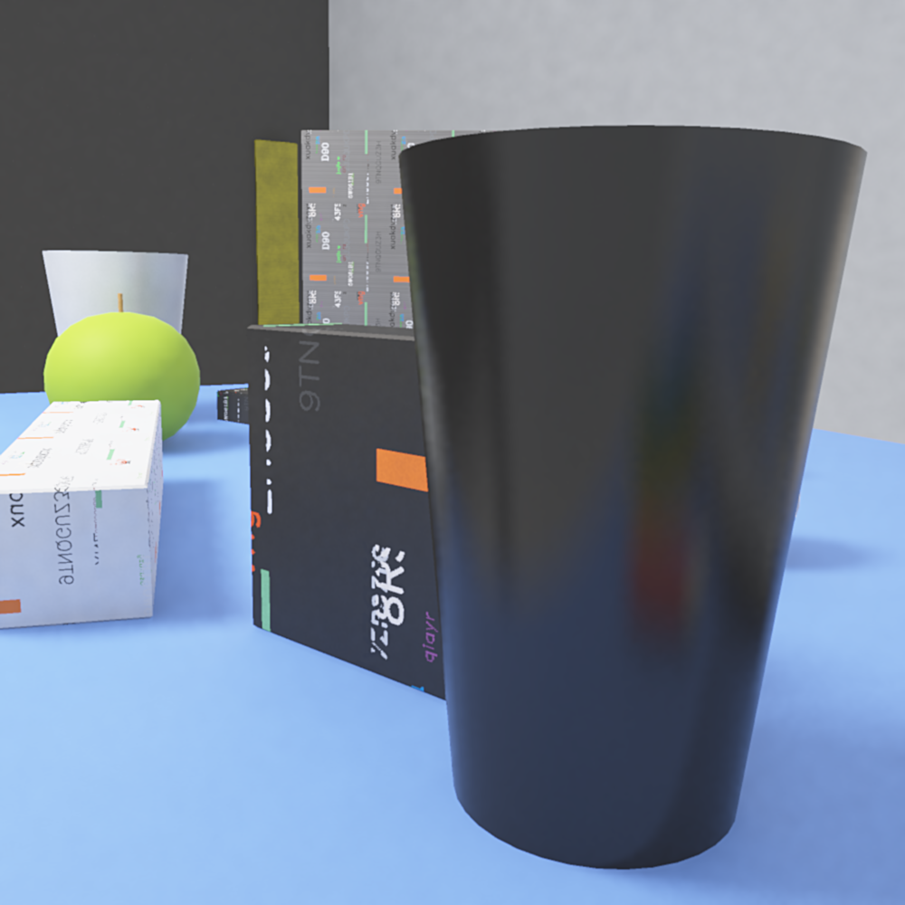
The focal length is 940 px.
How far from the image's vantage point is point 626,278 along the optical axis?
0.417 feet

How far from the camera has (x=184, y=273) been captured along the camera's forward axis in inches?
23.14

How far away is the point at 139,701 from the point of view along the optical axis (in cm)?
21.0

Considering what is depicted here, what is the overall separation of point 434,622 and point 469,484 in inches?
2.85

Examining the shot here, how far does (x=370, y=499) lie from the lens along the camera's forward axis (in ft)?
0.722

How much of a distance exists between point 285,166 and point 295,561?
350.4 cm

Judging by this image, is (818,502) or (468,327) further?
(818,502)

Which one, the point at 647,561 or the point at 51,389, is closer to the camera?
the point at 647,561

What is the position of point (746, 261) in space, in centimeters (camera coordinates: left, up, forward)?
(-4.0, 2.6, 12.8)

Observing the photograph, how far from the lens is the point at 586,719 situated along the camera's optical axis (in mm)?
146

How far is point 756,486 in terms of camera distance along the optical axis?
5.52 inches

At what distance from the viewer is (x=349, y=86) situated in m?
3.647

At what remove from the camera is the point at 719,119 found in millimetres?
2787

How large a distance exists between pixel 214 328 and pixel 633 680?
3426 mm

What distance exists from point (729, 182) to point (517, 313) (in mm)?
33

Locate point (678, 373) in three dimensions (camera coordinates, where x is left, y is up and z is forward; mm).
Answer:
(-32, 11, 131)
